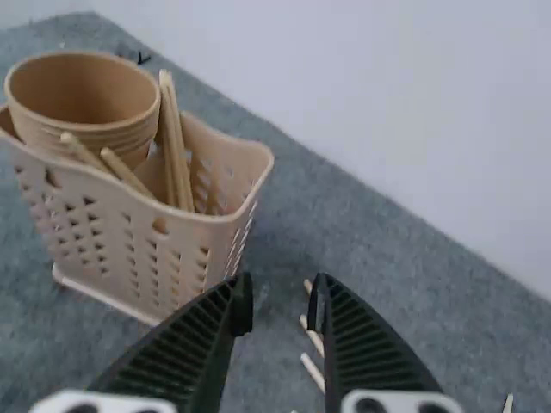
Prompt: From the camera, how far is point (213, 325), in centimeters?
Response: ~10 cm

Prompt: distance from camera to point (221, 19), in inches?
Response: ~20 in

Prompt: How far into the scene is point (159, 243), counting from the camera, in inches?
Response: ~9 in

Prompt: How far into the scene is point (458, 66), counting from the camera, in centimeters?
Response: ~37 cm

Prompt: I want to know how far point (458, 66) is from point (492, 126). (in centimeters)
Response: ~7 cm

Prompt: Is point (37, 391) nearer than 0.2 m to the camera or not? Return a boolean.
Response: false

